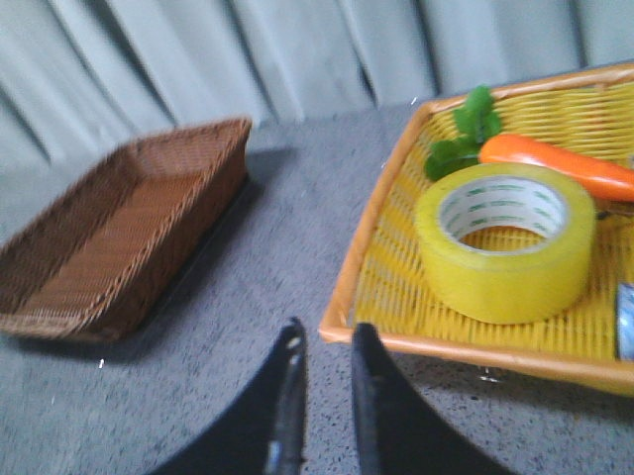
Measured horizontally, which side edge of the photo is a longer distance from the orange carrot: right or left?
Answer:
Left.
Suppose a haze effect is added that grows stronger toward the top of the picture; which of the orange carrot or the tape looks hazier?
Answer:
The orange carrot.
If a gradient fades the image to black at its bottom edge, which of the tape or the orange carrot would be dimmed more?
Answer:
The tape.
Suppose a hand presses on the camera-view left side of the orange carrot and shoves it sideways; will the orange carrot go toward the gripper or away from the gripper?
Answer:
Away from the gripper.
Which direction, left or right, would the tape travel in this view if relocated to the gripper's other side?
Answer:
Left.
